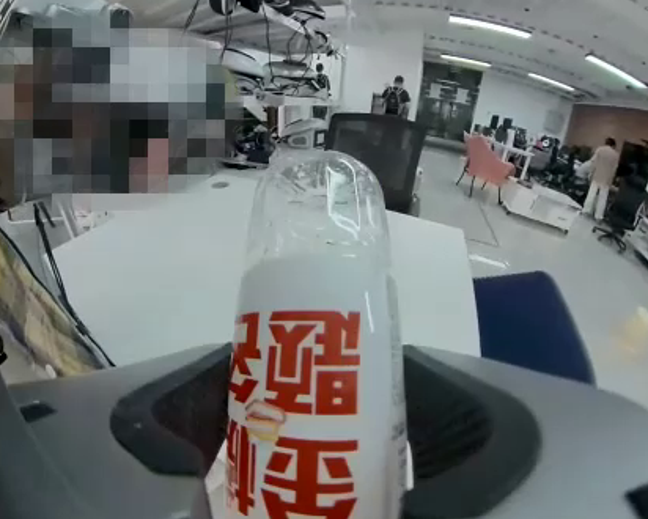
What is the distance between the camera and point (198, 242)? 44.8 centimeters
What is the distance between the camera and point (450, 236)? 54.3 centimeters
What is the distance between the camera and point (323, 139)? 192.9 centimeters
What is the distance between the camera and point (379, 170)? 107.2 centimeters
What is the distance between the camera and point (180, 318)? 30.3 centimeters
